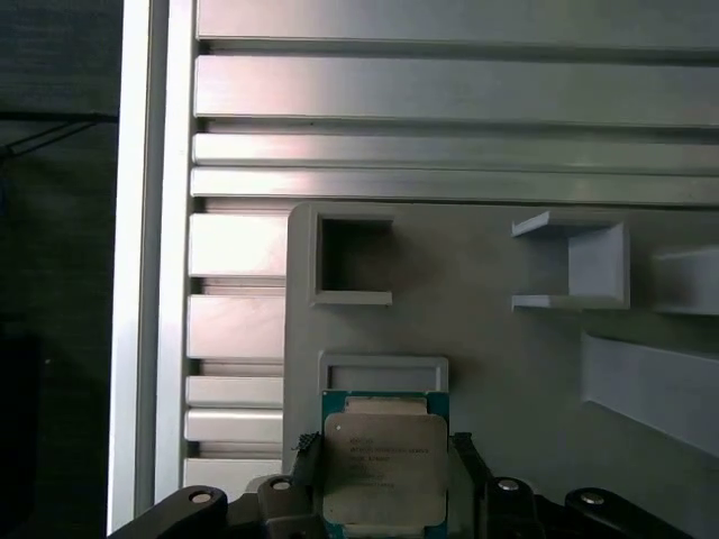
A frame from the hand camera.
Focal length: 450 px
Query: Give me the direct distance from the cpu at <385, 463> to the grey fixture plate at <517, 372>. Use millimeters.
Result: approximately 92 mm
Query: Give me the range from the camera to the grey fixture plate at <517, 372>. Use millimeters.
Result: approximately 212 mm
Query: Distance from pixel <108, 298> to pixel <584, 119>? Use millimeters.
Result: approximately 1088 mm
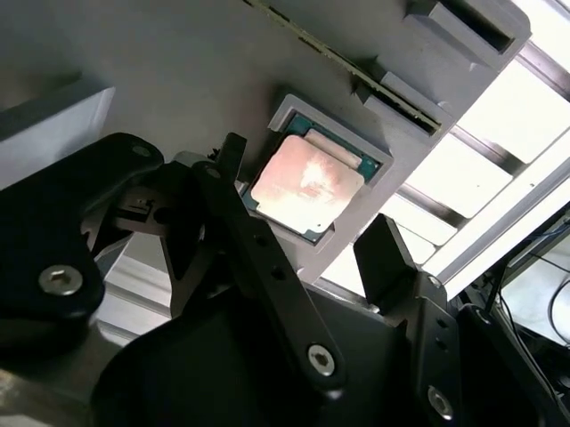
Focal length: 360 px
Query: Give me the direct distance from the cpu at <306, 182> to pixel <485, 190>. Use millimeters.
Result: approximately 100 mm
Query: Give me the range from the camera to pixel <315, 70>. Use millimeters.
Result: approximately 151 mm
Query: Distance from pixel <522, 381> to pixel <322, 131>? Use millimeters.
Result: approximately 111 mm
